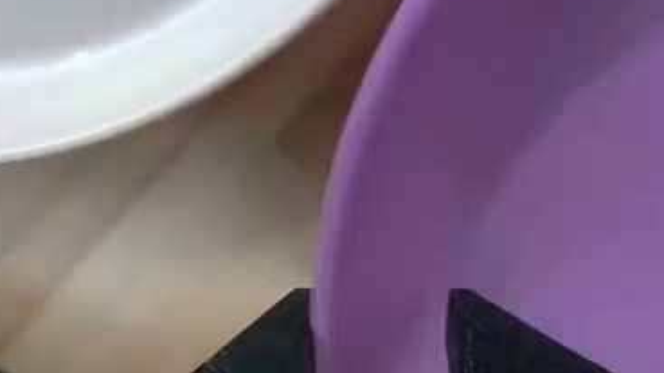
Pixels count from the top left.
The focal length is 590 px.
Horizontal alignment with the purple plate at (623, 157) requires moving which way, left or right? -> Right
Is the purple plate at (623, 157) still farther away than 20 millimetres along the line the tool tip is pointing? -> No
